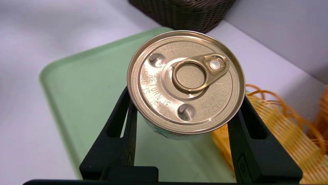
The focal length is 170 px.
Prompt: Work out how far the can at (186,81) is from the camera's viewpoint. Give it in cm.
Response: Roughly 9.5 cm.

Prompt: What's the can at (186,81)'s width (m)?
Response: roughly 0.067 m

